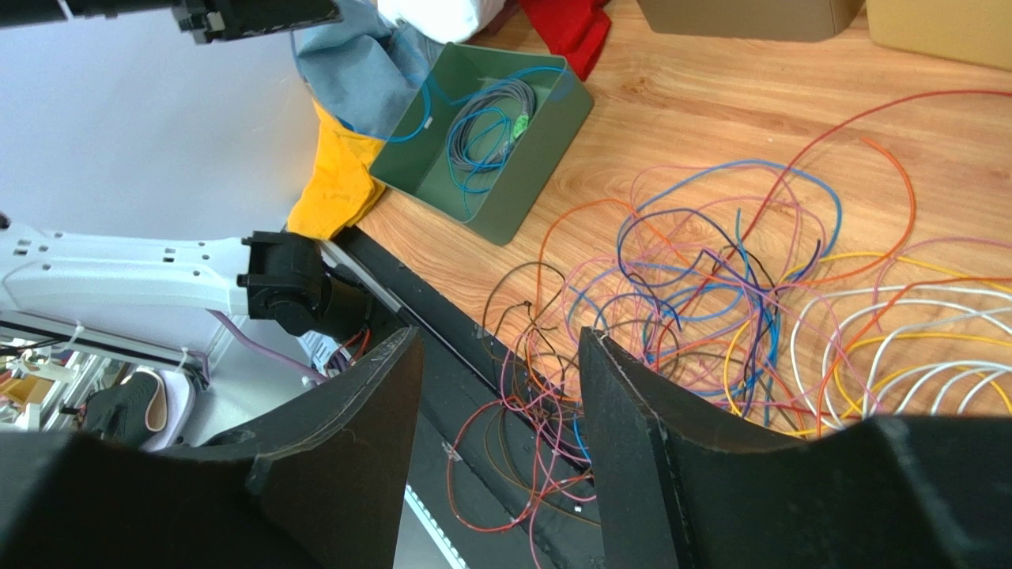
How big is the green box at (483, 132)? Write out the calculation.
True size ≈ 19.9 cm
Opposite edges: (437, 210), (531, 54)
Apparent size = √((531 - 437)² + (210 - 54)²) = 182 px
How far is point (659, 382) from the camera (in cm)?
9.8
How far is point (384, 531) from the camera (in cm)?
10.4
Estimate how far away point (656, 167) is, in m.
0.438
